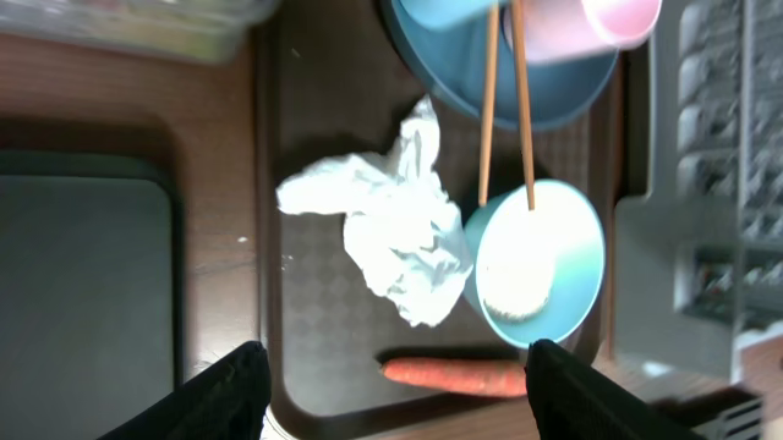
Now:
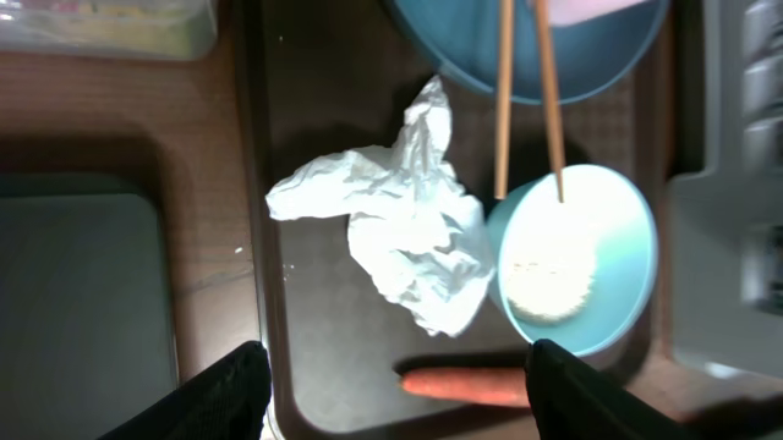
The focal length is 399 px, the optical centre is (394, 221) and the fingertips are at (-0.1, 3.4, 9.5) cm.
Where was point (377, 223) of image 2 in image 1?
[371, 221]
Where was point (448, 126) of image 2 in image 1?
[437, 140]
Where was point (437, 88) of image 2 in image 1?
[428, 106]
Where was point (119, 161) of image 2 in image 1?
[138, 150]
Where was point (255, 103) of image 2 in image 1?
[268, 107]
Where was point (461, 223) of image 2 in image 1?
[442, 227]
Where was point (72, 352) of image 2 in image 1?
[77, 329]
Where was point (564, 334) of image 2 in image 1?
[526, 331]
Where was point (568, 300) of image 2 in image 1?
[531, 302]
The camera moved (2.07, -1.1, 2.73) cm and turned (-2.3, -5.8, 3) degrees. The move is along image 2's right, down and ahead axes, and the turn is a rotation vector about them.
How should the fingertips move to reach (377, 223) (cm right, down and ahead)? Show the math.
Same point in image 1: (371, 221)
Lens distortion: small
With the camera's turn undone = (371, 221) rotated by (2.3, 5.8, -3) degrees = (411, 205)
Parallax in x = 411 − 377 = 34 px
Pixels from centre = 411 − 394 = 17 px
Depth = (focal length × move right − pixels from centre × move ahead) ÷ parallax = (399 × 2.07 − 17 × 2.73) ÷ 34 = (825.93 − 46.41) ÷ 34 = 779.52 ÷ 34 = 22.9 cm
Right of the camera = (x − centre x) × depth ÷ focal length = (377 − 394) × 22.9 ÷ 399 = -1.0 cm
Down from the camera = (y − centre y) × depth ÷ focal length = (223 − 221) × 22.9 ÷ 399 = 0.1 cm
Offset = (right, down, depth) − fingertips = (-1.0, 0.1, 22.9) − (-0.1, 3.4, 9.5) = (-0.9, -3.3, 13.4) cm
Would the fingertips close on that exact spot? no
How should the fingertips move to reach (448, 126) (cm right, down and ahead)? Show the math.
Same point in image 1: (437, 140)
Lens distortion: small
With the camera's turn undone = (437, 140) rotated by (2.3, 5.8, -3) degrees = (474, 118)
Parallax in x = 474 − 448 = 26 px
Pixels from centre = 474 − 394 = 80 px
Depth = (focal length × move right − pixels from centre × move ahead) ÷ parallax = (399 × 2.07 − 80 × 2.73) ÷ 26 = (825.93 − 218.4) ÷ 26 = 607.53 ÷ 26 = 23.4 cm
Right of the camera = (x − centre x) × depth ÷ focal length = (448 − 394) × 23.4 ÷ 399 = 3.2 cm
Down from the camera = (y − centre y) × depth ÷ focal length = (126 − 221) × 23.4 ÷ 399 = -5.6 cm
Offset = (right, down, depth) − fingertips = (3.2, -5.6, 23.4) − (-0.1, 3.4, 9.5) = (3.3, -9.0, 13.9) cm
Would the fingertips close on that exact spot? no
